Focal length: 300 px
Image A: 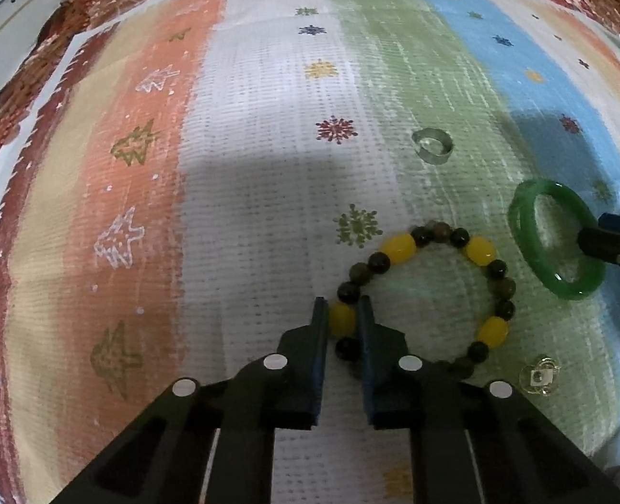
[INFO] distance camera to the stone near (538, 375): 0.098 metres.
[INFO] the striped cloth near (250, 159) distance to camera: 0.151 metres.
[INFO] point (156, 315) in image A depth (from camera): 0.125 metres.
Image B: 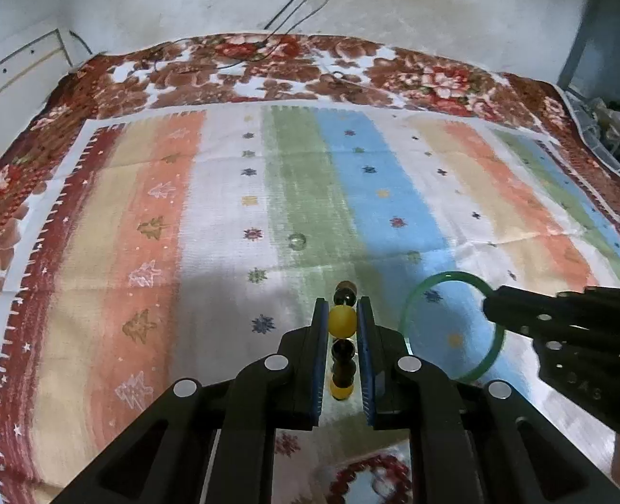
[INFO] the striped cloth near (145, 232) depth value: 0.335 metres.
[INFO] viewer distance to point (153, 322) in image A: 0.124 metres.
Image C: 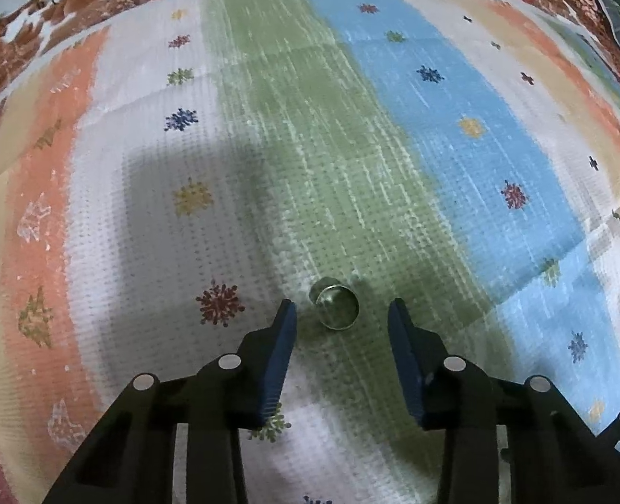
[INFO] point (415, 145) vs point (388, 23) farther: Point (388, 23).
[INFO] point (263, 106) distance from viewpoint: 0.172 metres.
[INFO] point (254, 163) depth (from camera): 0.159 metres.
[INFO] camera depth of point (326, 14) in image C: 0.215 metres.
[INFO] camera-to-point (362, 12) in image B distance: 0.731 metres.
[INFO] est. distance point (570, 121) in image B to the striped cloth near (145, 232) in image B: 1.448 metres.
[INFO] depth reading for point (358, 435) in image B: 0.217 metres.
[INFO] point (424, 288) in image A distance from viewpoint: 0.121 metres.
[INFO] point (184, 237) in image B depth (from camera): 0.338 metres.
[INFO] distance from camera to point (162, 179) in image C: 0.153 metres.
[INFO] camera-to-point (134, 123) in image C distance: 0.165 metres.
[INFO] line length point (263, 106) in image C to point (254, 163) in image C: 0.045 metres.
